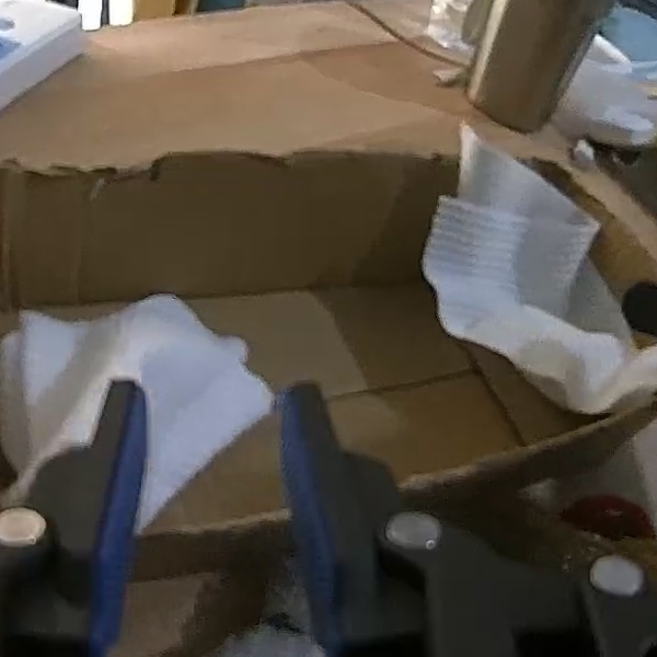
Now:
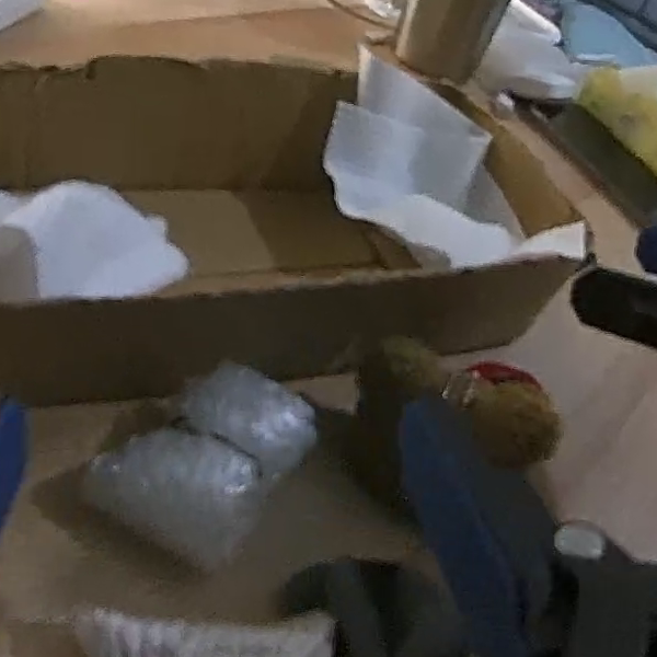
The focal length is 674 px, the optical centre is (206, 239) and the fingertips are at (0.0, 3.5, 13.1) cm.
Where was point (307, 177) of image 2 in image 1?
[398, 273]
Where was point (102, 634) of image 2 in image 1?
out of view
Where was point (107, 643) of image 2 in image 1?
out of view
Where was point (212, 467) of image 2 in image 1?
out of view
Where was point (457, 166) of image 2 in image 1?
[561, 259]
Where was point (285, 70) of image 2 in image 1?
[378, 157]
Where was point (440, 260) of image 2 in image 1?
[556, 390]
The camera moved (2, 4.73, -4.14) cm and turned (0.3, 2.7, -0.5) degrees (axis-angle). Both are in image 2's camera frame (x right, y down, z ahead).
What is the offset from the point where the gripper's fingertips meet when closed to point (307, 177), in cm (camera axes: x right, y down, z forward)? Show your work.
In image 1: (398, 273)
Lens distortion: small
Corrected for the turn = (398, 273) rotated by (-0.3, -2.7, 0.5) degrees = (364, 278)
Disparity in y = 278 - 177 = 101 px
Pixels from centre = 278 - 239 = 39 px
Depth = (focal length · move down - pixels from centre · move ahead) / disparity = (674 · 4.73 - 39 · (-4.14)) / 101 = (3188.02 - (-161.46)) / 101 = 3349.48 / 101 = 33.2 cm
Right of the camera = (x - centre x) · depth / focal length = (307 - 206) · 33.2 / 674 = 5.0 cm
Down from the camera = (y - centre y) · depth / focal length = (177 - 239) · 33.2 / 674 = -3.1 cm
Offset = (right, down, depth) - fingertips = (5.0, -3.1, 33.2) - (0.0, 3.5, 13.1) = (5.0, -6.6, 20.1) cm
If I closed now, would that point be between the fingertips? no
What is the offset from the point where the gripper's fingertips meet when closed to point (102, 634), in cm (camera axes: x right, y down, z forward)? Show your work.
In image 1: out of view, so can't triangulate
Estimated depth ≈ 14.7 cm
Right of the camera ≈ -2.6 cm
Down from the camera ≈ 9.9 cm
Offset = (right, down, depth) - fingertips = (-2.6, 9.9, 14.7) - (0.0, 3.5, 13.1) = (-2.6, 6.4, 1.6) cm
If I closed now, would that point be between the fingertips? no
